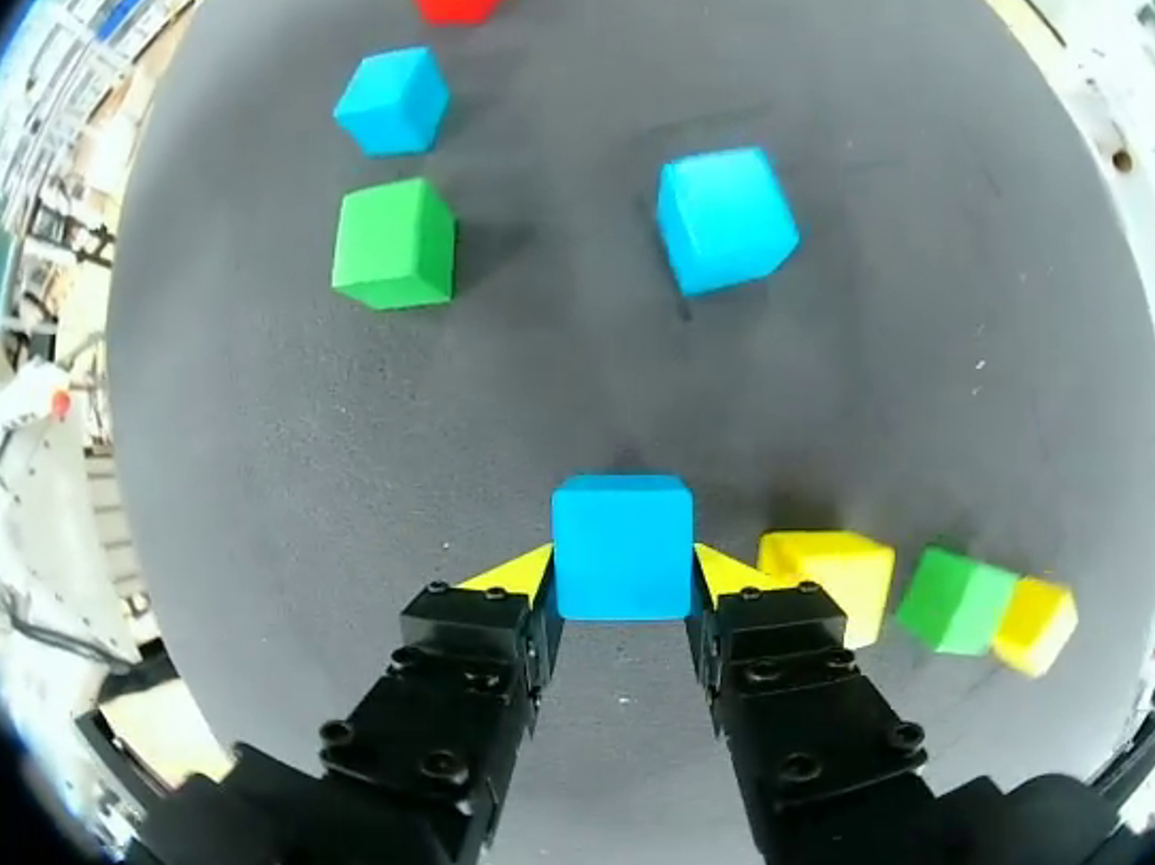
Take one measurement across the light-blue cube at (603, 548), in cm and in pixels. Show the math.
True size: about 2.8 cm
Endpoints: (552, 548), (691, 548)
Size in the image = 691 - 552 = 139 px
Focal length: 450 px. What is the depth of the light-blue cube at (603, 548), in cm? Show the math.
Depth = focal length * true size / size in the image = 450 * 2.8 / 139 = 9.1 cm
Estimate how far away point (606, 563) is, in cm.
8.8
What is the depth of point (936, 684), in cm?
13.0
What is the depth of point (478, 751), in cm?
4.2
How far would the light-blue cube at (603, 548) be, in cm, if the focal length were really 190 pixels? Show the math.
Depth = focal length * true size / size in the image = 190 * 2.8 / 139 = 3.8 cm
